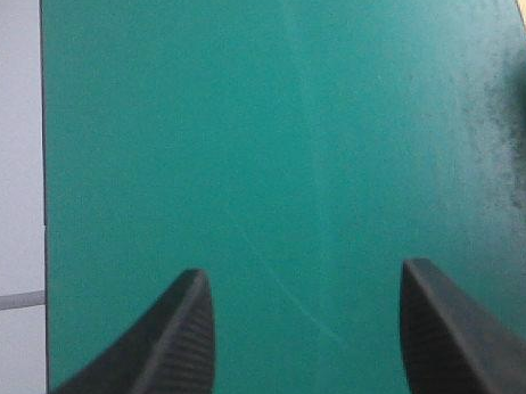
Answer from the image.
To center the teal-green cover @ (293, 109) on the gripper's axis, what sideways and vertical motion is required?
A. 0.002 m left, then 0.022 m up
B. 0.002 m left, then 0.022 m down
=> B
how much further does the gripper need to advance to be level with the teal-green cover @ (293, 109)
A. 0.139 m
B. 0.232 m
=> B
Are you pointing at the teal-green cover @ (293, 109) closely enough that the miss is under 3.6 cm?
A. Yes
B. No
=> A
